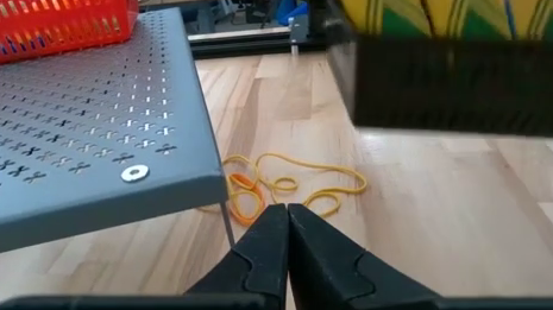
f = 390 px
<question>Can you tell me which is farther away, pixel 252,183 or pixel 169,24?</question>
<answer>pixel 252,183</answer>
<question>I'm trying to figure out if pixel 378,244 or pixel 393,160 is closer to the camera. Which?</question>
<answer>pixel 378,244</answer>
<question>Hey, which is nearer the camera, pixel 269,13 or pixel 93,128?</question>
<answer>pixel 93,128</answer>
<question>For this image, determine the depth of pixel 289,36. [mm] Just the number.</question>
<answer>735</answer>
